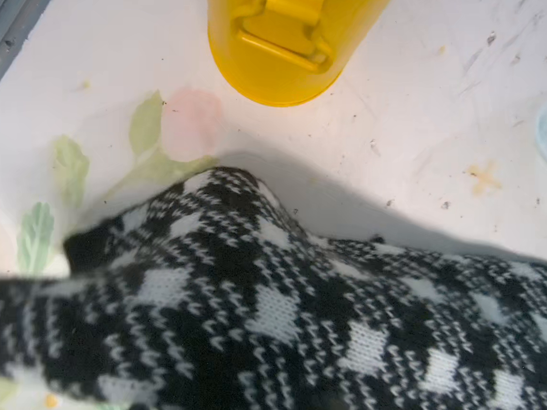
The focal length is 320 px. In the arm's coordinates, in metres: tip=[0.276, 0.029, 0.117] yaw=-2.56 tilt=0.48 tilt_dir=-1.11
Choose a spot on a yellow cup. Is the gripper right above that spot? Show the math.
Yellow cup: at (282, 17)
Where the gripper would land: (225, 308)
Error right in the image ≈ 0.018 m
Error up in the image ≈ 0.121 m
Image right, in the arm's axes = (cos(yaw), sin(yaw)) = (cos(-2.56), sin(-2.56)) = (-0.836, -0.549)
Image up, in the arm's axes = (-sin(yaw), cos(yaw)) = (0.549, -0.836)
Move = error right * image right + error up * image up = 0.018 * (-0.836, -0.549) + 0.121 * (0.549, -0.836) = (0.051, -0.111) m
Goal = tip + move = (0.276, 0.029) + (0.051, -0.111) = (0.327, -0.082) m
Distance to move = sqrt(0.051^2 + (-0.111)^2) = 0.122 m
Lined up (within 0.02 m)? 0.122 >= 0.02, so no
